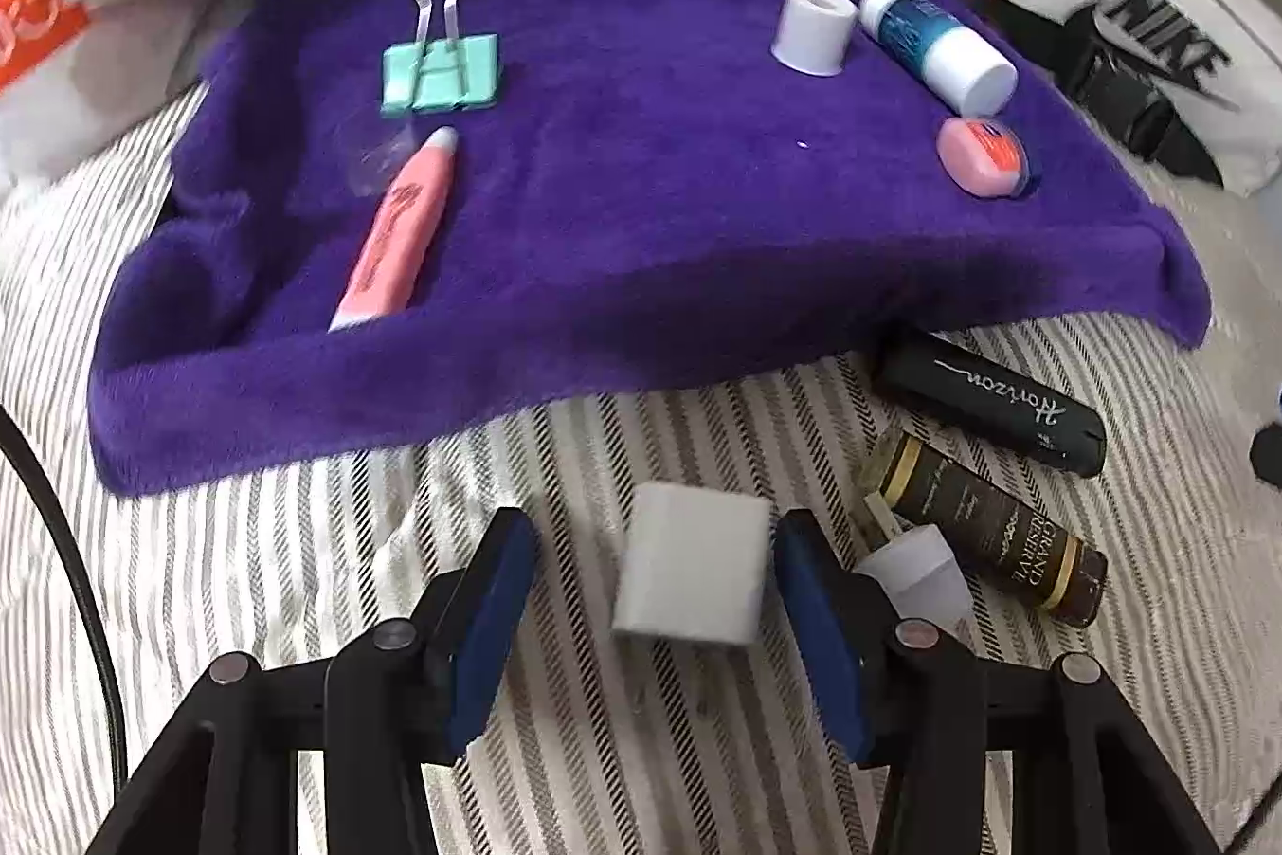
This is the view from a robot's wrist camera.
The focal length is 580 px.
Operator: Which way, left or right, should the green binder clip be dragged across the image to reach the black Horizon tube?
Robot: Right.
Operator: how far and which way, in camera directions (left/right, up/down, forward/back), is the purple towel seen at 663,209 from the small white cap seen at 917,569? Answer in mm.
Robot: Left by 50 mm, up by 87 mm and forward by 62 mm.
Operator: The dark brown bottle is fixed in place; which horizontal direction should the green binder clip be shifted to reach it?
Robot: Right.
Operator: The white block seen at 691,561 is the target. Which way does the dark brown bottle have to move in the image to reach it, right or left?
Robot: Left.
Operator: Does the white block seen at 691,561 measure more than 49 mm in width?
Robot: No.
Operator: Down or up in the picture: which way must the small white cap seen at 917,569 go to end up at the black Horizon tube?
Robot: Up.
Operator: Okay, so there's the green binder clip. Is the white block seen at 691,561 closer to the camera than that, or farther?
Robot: Closer.
